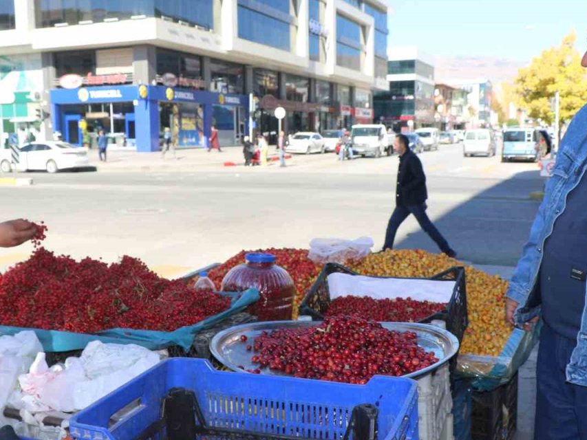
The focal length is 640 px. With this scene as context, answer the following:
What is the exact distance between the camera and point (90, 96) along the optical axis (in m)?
41.6

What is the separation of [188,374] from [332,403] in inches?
18.6

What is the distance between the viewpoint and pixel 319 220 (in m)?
13.0

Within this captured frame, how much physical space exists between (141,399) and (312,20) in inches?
2442

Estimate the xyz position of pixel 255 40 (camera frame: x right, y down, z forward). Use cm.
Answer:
(-297, -1407, 5034)

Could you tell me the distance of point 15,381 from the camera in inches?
109

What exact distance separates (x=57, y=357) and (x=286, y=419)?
5.72 feet

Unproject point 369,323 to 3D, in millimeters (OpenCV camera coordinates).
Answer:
(332, 451, 2809)

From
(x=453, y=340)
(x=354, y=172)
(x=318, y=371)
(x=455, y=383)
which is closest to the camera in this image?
(x=318, y=371)

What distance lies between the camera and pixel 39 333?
3.16m

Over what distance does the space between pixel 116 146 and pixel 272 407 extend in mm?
42557

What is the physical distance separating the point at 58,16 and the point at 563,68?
3294 centimetres

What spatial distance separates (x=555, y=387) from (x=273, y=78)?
2237 inches

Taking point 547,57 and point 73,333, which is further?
point 547,57

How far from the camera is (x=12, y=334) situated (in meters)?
3.23

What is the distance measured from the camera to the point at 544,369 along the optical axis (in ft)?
8.37

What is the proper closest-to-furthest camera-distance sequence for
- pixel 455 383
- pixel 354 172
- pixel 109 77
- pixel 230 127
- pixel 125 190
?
1. pixel 455 383
2. pixel 125 190
3. pixel 354 172
4. pixel 109 77
5. pixel 230 127

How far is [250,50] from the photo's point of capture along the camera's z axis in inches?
1891

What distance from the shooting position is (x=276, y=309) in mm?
3849

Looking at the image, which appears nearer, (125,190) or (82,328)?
(82,328)

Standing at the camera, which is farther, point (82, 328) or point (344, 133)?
point (344, 133)

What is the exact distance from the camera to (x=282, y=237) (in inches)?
431

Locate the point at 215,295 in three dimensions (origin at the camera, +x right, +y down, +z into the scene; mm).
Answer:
(-430, 412, 3521)
